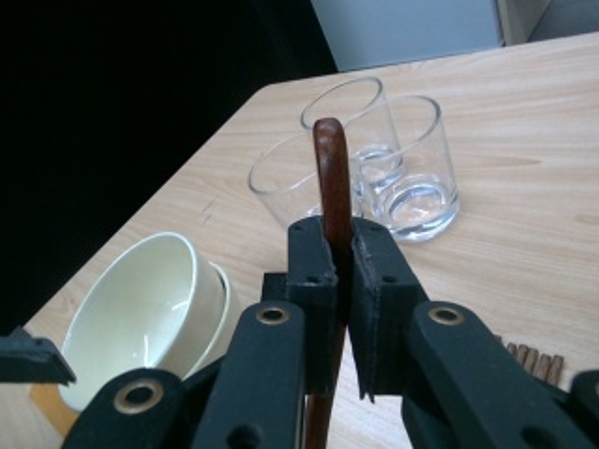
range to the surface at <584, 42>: 0.38 meters
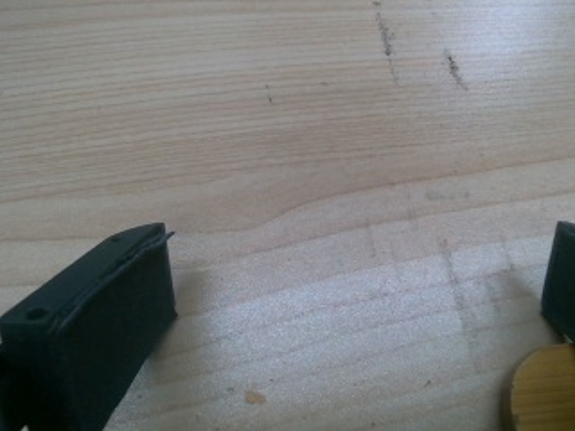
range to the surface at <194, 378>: 0.09 meters
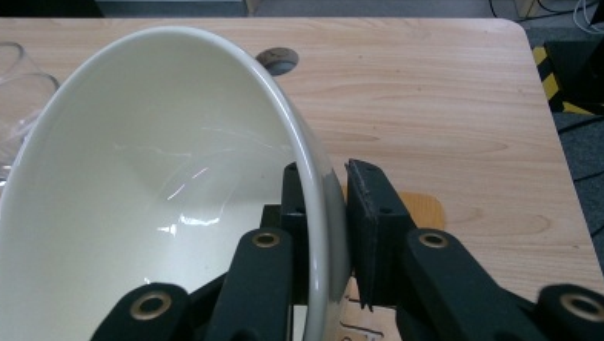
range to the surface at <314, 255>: 0.07 meters
